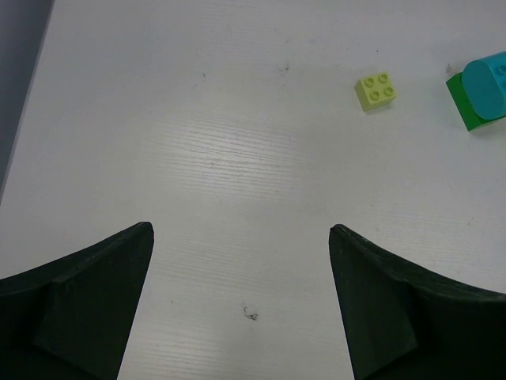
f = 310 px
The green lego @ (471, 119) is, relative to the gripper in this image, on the right.
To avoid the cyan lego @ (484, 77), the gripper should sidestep left.
